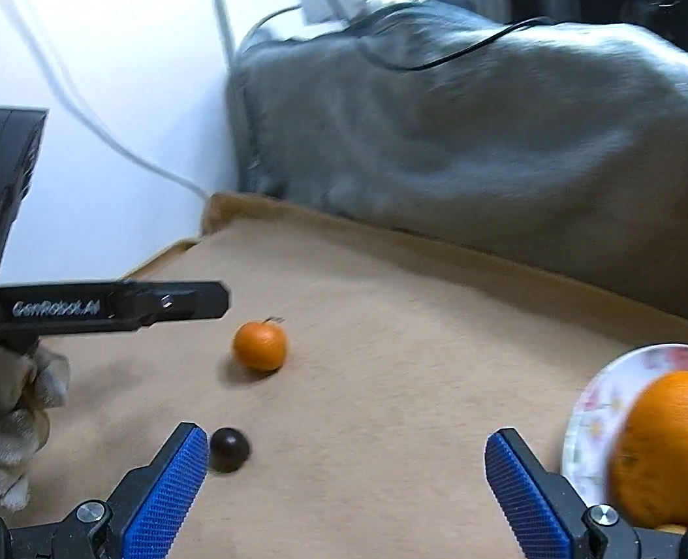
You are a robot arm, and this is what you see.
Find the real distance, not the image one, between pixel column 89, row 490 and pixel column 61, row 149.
Straight line: 30.6 cm.
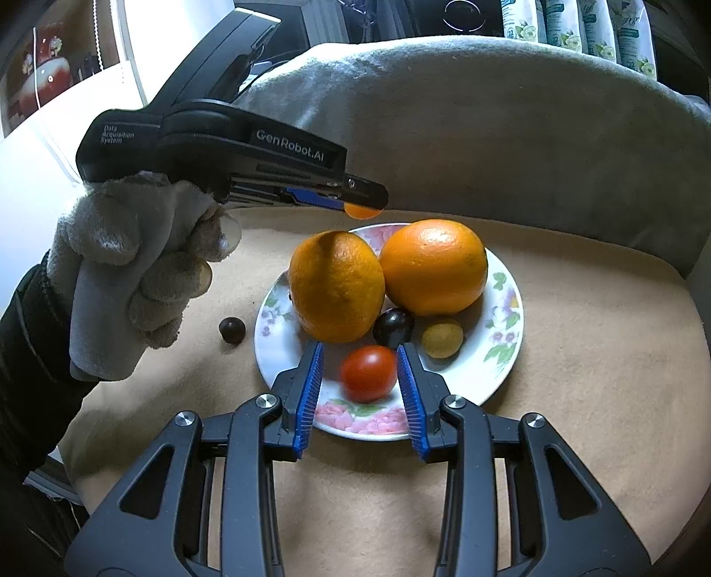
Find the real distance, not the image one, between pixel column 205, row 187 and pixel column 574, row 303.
Straight line: 25.4 cm.
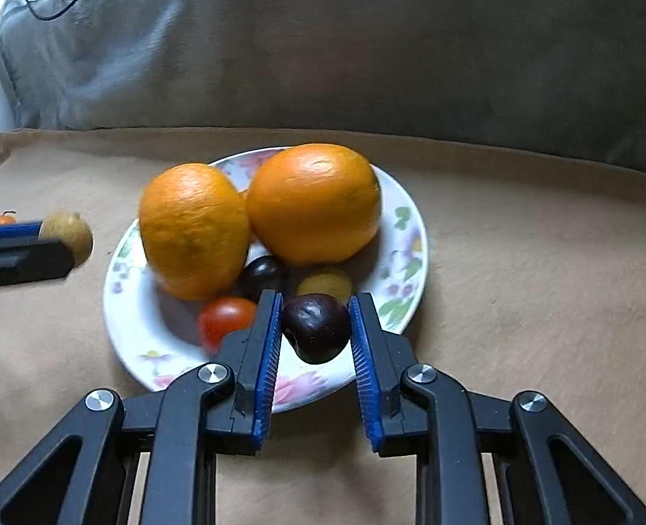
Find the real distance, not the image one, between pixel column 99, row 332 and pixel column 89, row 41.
Straight line: 27.3 cm.
